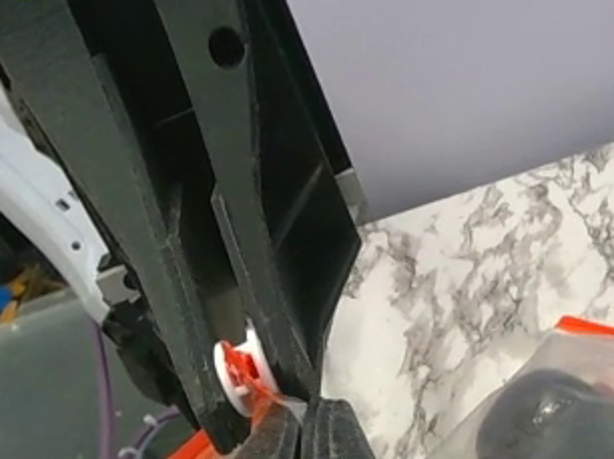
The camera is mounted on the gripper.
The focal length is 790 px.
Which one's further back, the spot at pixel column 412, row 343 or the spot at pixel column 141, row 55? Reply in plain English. The spot at pixel column 412, row 343 is more distant.
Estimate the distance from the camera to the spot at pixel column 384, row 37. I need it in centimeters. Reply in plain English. That's 69.0 centimeters.
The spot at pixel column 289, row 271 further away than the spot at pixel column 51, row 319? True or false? False
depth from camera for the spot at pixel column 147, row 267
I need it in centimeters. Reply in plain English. Its depth is about 16.3 centimeters.
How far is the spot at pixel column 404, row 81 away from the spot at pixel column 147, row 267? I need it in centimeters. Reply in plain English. I get 57.4 centimeters.
